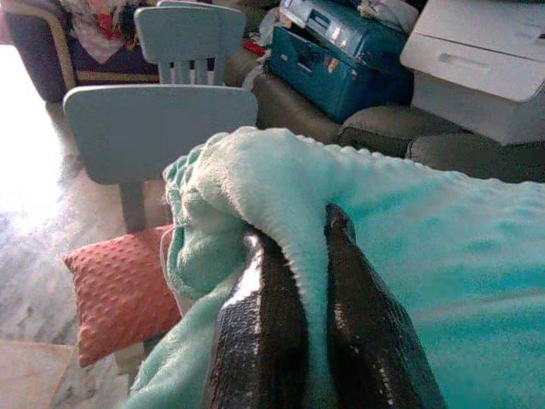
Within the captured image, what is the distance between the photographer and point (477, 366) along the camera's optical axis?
8.4 cm

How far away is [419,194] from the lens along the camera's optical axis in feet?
0.455

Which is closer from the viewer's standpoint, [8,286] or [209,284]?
[209,284]

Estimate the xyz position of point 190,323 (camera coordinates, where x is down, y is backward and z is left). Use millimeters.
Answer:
(31, -91, 22)

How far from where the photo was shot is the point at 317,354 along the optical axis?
0.061 meters

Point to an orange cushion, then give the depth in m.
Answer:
(119,286), 0.621 m

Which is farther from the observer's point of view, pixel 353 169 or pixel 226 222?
pixel 353 169

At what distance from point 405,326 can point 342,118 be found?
1.068 metres

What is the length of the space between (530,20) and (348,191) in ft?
2.967

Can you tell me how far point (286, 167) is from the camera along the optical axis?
0.283 ft

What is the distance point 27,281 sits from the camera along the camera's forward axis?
39.79 inches

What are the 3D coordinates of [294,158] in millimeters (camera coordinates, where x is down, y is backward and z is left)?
(-13, -95, -5)

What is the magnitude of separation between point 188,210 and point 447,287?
81 mm

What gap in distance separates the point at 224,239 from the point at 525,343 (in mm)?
85

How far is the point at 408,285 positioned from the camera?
10.2cm

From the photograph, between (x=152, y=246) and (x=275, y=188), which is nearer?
(x=275, y=188)

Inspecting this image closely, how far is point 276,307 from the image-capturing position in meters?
0.060

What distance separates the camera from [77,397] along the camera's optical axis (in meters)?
0.812
